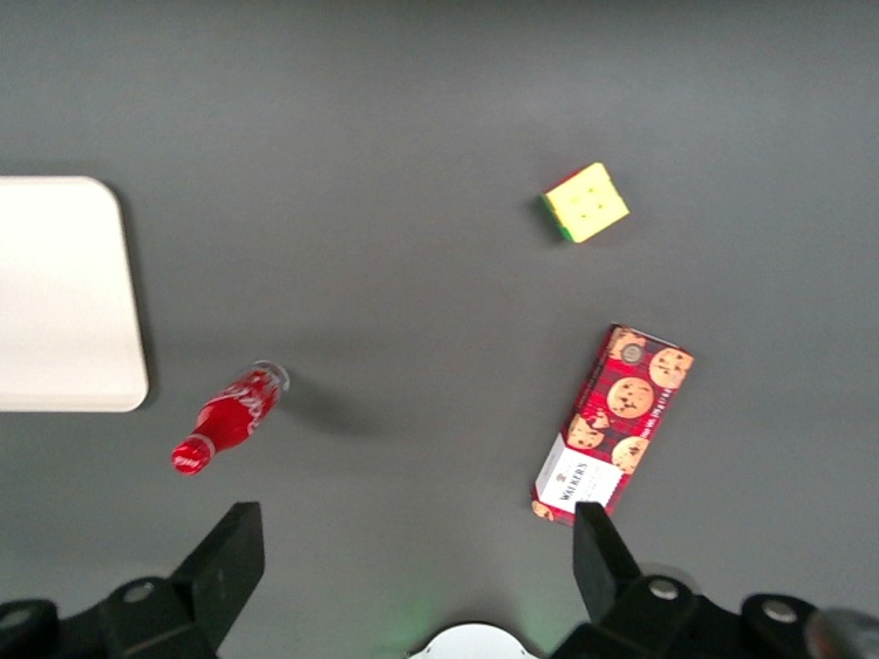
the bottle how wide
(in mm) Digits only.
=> 51
